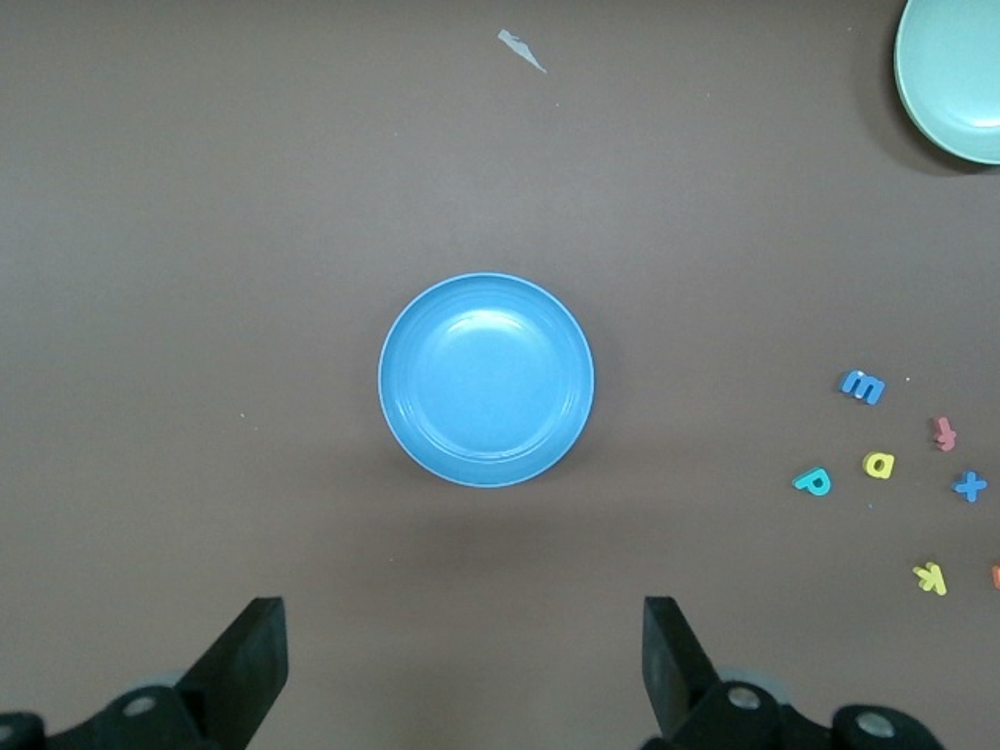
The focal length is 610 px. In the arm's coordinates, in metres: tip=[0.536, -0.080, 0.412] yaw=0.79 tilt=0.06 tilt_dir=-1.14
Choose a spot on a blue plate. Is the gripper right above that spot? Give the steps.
Blue plate: at (488, 366)
Spot straight below the gripper: (503, 383)
Error right in the picture ≈ -0.014 m
Error up in the picture ≈ 0.017 m
Picture right, in the arm's axes = (cos(yaw), sin(yaw)) = (cos(0.79), sin(0.79)) = (0.704, 0.710)
Picture up, in the arm's axes = (-sin(yaw), cos(yaw)) = (-0.710, 0.704)
Move = error right · picture right + error up · picture up = -0.014 · (0.704, 0.710) + 0.017 · (-0.710, 0.704) = (-0.022, 0.002) m
New position = tip + move = (0.536, -0.080) + (-0.022, 0.002) = (0.514, -0.078) m
Distance to move = √((-0.022)² + 0.002²) = 0.022 m
Lined up (within 0.02 m)? 0.022 ≥ 0.02, so no
